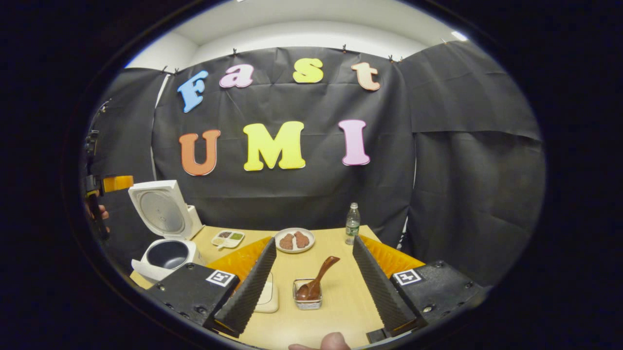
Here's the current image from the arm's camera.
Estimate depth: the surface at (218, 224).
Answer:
It's 0.865 metres away.
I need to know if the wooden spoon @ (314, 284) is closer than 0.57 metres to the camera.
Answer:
Yes
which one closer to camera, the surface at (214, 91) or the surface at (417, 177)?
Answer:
The surface at (214, 91) is the nearer one.
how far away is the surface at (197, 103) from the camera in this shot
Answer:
Approximately 0.716 metres.
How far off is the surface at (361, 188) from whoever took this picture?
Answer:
0.962 metres from the camera.
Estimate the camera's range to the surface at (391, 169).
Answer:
About 0.969 metres.
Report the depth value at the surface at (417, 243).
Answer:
About 0.883 metres.
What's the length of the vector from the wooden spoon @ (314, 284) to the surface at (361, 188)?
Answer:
About 0.743 metres, straight-line.
